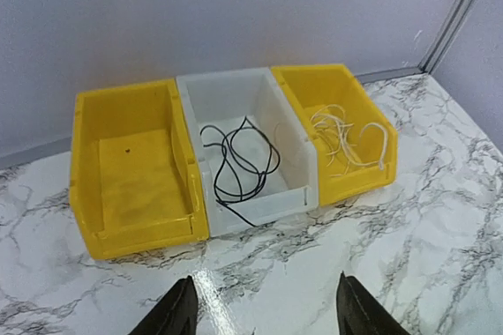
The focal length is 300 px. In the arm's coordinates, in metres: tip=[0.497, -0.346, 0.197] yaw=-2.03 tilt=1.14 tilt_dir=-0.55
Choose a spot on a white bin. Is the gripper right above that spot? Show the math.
White bin: pixel (267, 207)
Going straight down, the gripper lands at: (227, 326)
Error right in the image ≈ 0.033 m
Error up in the image ≈ 0.116 m
Image right, in the arm's axes = (cos(yaw), sin(yaw)) = (cos(-2.03), sin(-2.03)) = (-0.443, -0.896)
Image up, in the arm's axes = (-sin(yaw), cos(yaw)) = (0.896, -0.443)
Move = error right * image right + error up * image up = 0.033 * (-0.443, -0.896) + 0.116 * (0.896, -0.443) = (0.089, -0.081) m
Target = tip + move = (0.497, -0.346) + (0.089, -0.081) = (0.586, -0.427) m
Length of the move = sqrt(0.089^2 + (-0.081)^2) = 0.120 m
Lined up (within 0.02 m)? 0.120 >= 0.02, so no
